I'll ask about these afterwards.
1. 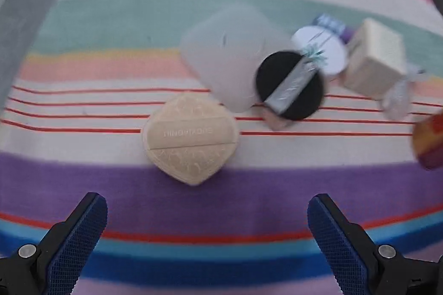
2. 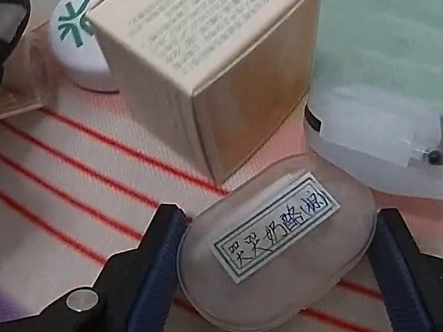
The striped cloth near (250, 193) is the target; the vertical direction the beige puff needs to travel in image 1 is down.
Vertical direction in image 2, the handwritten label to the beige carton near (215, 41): up.
